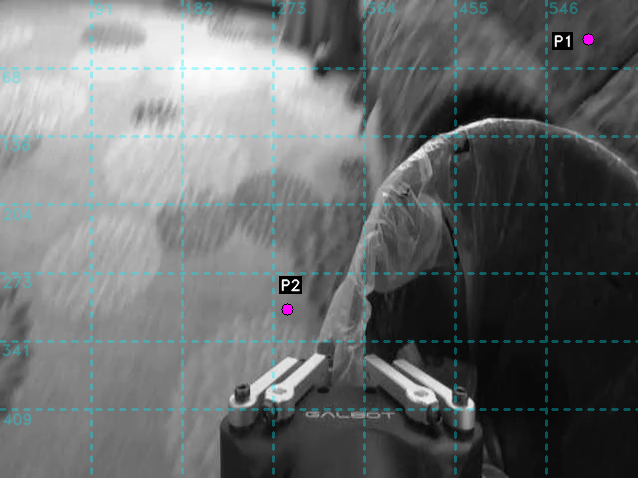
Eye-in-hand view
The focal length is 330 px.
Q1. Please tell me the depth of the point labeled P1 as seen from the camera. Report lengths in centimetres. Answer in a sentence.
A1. It's about 102.4cm away.

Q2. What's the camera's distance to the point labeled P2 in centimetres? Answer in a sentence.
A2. The depth is 98.3cm.

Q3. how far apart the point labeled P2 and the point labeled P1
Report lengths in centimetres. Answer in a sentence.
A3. It's about 114.9cm.

